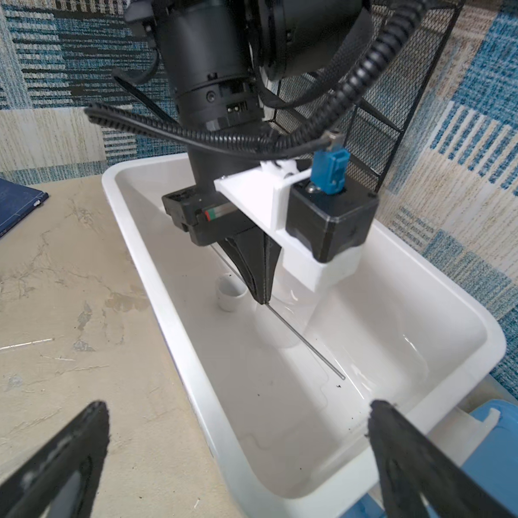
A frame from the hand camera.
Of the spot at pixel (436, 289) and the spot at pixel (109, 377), the spot at pixel (109, 377) is lower.
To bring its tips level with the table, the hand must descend 23.9 centimeters.
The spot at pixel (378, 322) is 8.8 centimeters above the table.
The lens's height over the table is 34.0 centimeters.
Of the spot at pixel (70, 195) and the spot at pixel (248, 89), the spot at pixel (248, 89) is higher.
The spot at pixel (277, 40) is 30.9 centimeters above the table.
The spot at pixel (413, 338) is 10.7 centimeters above the table.
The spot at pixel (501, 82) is 27.7 centimeters above the table.
